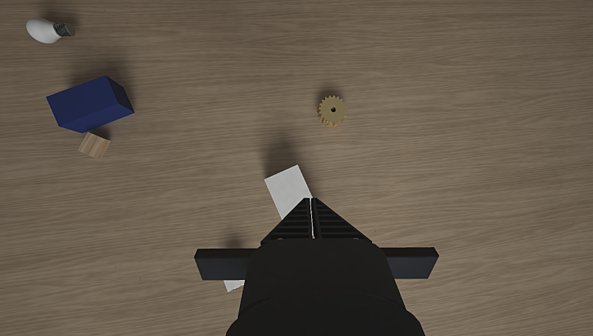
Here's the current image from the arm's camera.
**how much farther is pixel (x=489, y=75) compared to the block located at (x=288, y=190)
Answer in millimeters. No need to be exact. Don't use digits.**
Eighty-six millimetres.

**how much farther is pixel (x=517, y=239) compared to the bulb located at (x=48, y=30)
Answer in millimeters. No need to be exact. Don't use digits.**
Sixty-two millimetres.

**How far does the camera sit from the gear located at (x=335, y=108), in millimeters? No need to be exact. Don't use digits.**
Three hundred eleven millimetres.

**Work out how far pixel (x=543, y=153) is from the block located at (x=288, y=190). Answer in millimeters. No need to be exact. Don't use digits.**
Three hundred ninety-six millimetres.

